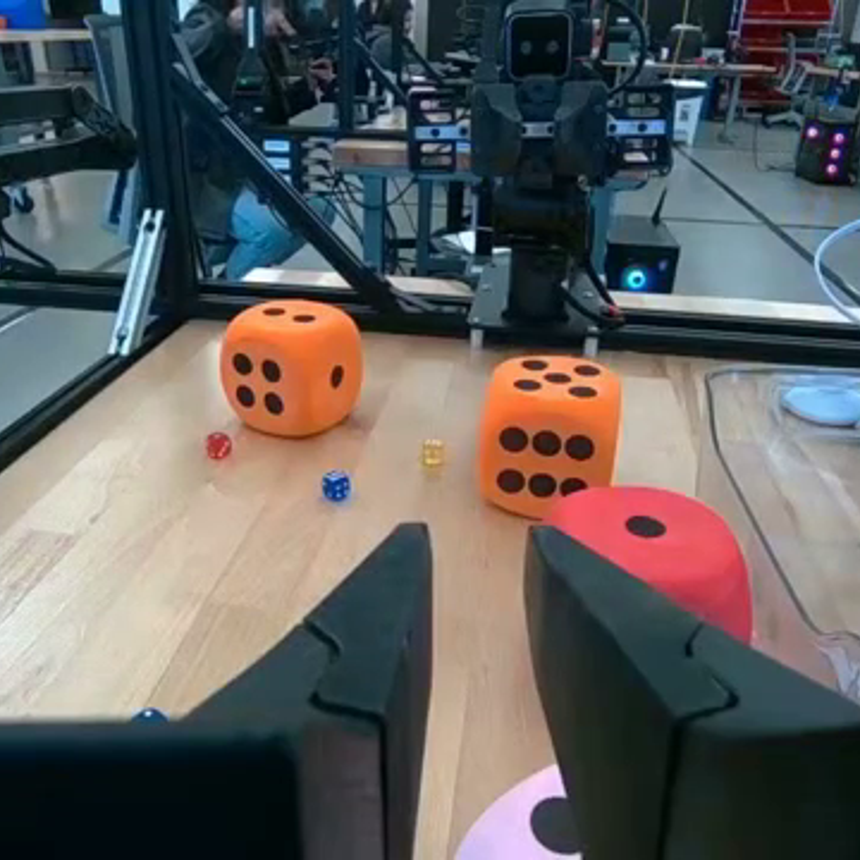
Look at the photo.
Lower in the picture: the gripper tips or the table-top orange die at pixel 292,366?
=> the gripper tips
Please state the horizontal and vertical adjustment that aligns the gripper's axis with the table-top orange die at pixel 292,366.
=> left: 3.7 inches and down: 3.7 inches
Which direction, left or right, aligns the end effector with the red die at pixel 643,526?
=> right
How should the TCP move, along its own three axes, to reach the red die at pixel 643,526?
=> right: 3.4 inches, down: 4.0 inches and forward: 7.9 inches
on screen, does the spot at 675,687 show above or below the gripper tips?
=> below
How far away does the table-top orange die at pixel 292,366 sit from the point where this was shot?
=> 21.0 inches
